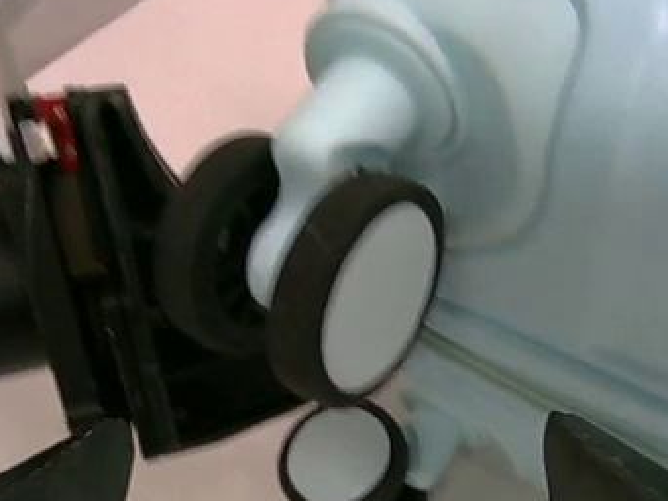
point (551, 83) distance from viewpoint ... 17 cm.
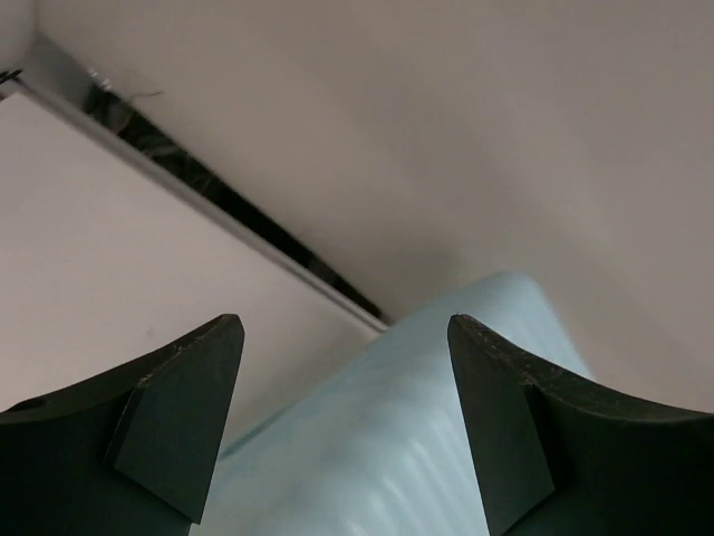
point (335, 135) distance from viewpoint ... 42 cm.
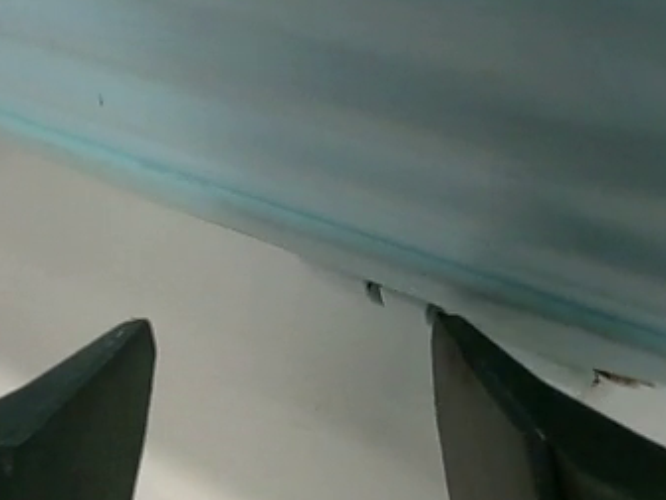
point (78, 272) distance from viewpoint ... 34 cm.
